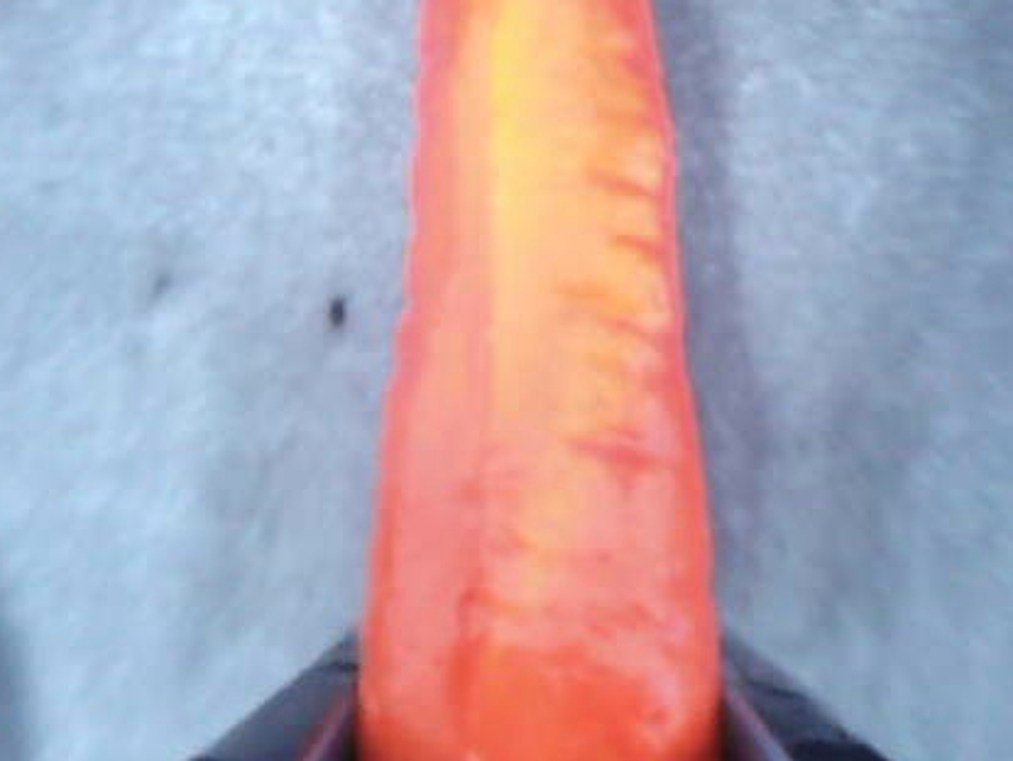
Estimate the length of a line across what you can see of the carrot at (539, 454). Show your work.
True span ≈ 3.1 cm
Edge pixels: (382, 444), (702, 465)
Span in the image = √((702 − 382)² + (465 − 444)²) = 321 px
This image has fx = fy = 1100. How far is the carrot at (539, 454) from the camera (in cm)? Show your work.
Depth = focal length × true span / span in the image = 1100 × 3.1 / 321 = 10.6 cm
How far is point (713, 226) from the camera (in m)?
0.14
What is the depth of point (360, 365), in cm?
14.7
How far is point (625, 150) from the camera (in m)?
0.11
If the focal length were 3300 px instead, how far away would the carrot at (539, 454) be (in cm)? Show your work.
Depth = focal length × true span / span in the image = 3300 × 3.1 / 321 = 31.9 cm
